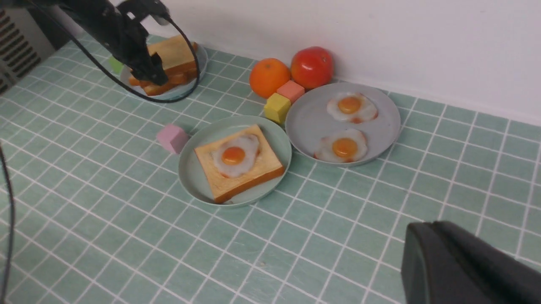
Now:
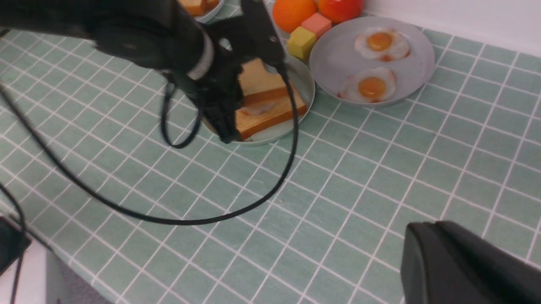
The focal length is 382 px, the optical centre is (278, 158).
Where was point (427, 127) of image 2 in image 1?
[399, 184]
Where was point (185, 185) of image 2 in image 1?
[165, 252]
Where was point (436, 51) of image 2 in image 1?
[402, 112]
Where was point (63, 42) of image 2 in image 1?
[46, 111]
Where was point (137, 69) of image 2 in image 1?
[119, 136]
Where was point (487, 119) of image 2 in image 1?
[454, 175]
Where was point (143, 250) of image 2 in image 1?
out of view
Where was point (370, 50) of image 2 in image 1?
[341, 113]
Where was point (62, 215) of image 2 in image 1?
[39, 287]
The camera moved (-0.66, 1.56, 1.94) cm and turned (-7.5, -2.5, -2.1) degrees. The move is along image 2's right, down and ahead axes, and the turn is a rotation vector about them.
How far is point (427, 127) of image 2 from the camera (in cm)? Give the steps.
In image 1: (399, 184)
Lens distortion: small
With the camera's turn undone = (399, 184) rotated by (7.5, 2.5, 2.1) degrees = (417, 139)
Parallax in y = 139 − 127 = 12 px
Pixels from centre = 139 − 158 = -19 px
Depth = (focal length × move down − pixels from centre × move ahead) / parallax = (382 × 1.56 − (-19) × 1.94) / 12 = (595.92 − (-36.86)) / 12 = 632.78 / 12 = 52.7 cm
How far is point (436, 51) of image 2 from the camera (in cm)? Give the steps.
In image 1: (402, 112)
Lens distortion: small
With the camera's turn undone = (402, 112) rotated by (7.5, 2.5, 2.1) degrees = (427, 64)
Parallax in y = 64 − 51 = 13 px
Pixels from centre = 64 − 158 = -94 px
Depth = (focal length × move down − pixels from centre × move ahead) / parallax = (382 × 1.56 − (-94) × 1.94) / 13 = (595.92 − (-182.36)) / 13 = 778.28 / 13 = 59.9 cm
